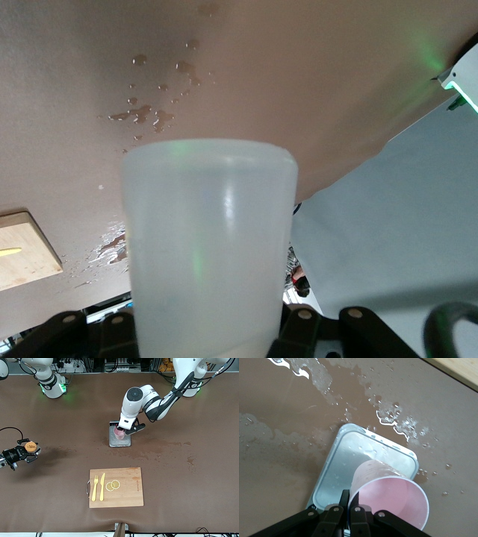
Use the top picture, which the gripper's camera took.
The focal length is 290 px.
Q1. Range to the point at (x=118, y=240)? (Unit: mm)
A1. Approximately 648 millimeters.

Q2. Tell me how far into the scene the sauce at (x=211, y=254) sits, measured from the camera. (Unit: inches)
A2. 4.1 inches from the camera.

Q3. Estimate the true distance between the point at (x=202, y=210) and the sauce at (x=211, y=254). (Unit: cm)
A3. Just about 1.6 centimeters.

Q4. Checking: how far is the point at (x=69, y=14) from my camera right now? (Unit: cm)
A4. The camera is 17.5 centimeters from the point at (x=69, y=14).

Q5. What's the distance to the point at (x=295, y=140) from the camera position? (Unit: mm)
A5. Estimated at 512 millimeters.

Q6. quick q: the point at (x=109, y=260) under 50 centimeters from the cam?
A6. no

